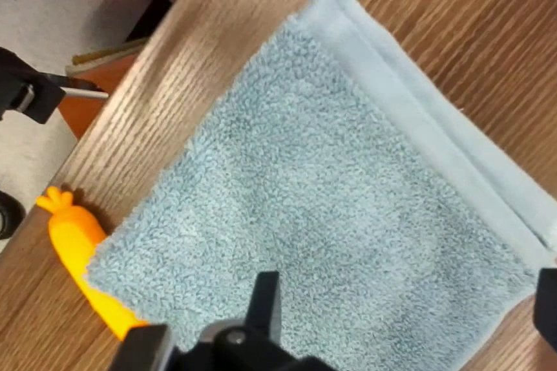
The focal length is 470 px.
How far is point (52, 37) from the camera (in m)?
0.873
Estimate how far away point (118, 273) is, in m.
0.243
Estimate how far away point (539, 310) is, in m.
0.162
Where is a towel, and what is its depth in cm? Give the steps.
Pixel: (336, 185)
Opposite edges: (199, 124), (476, 348)
Span in the image = √((476 - 199)² + (348 - 124)²) = 356 px
Physical span ≈ 19.7 cm
Distance = focal length × physical span / span in the image = 470 × 19.7 / 356 = 26.0 cm
